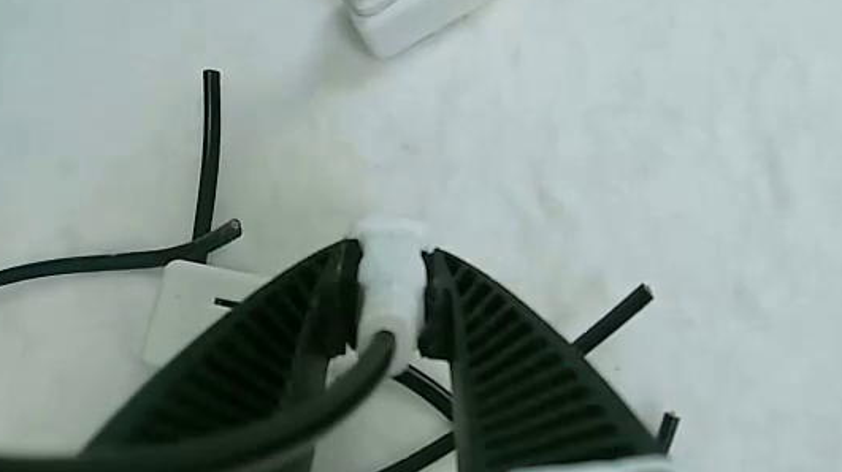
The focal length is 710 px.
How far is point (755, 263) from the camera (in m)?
0.173
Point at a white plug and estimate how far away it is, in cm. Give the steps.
Pixel: (389, 304)
Endpoints: (361, 295), (424, 296)
Size in pixels = sqrt((424 - 361)**2 + (296 - 295)**2) = 63 px
True size ~ 1.1 cm
Distance = focal length * true size / size in pixels = 710 * 1.1 / 63 = 12.4 cm
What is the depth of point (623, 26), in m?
0.203
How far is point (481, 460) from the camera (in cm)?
8.6
